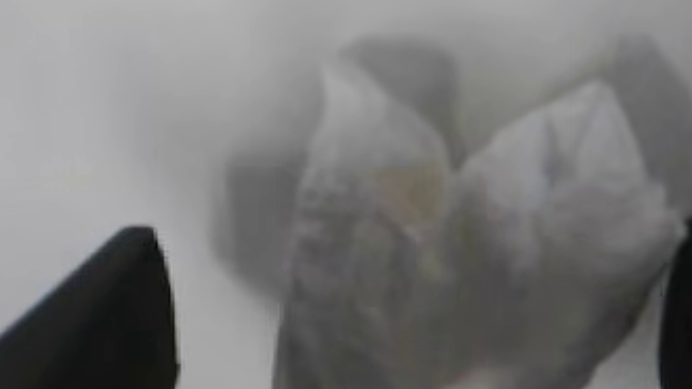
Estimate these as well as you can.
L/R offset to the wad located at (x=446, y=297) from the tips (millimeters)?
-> right: 3 millimeters
